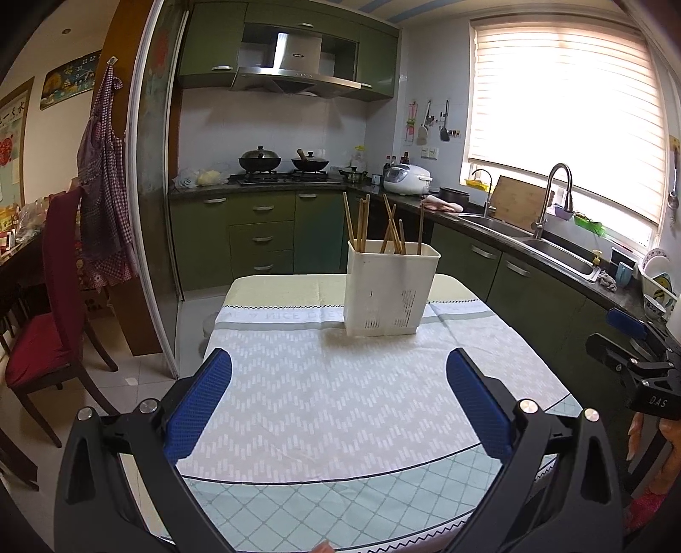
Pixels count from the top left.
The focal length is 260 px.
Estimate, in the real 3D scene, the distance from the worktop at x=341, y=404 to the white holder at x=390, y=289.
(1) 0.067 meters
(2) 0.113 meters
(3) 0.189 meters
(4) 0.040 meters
(3) 0.189 meters
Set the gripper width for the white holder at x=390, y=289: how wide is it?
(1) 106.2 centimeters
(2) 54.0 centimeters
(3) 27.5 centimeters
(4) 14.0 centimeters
(4) 14.0 centimeters
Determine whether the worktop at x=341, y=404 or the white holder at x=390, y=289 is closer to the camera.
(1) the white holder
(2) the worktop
(2) the worktop
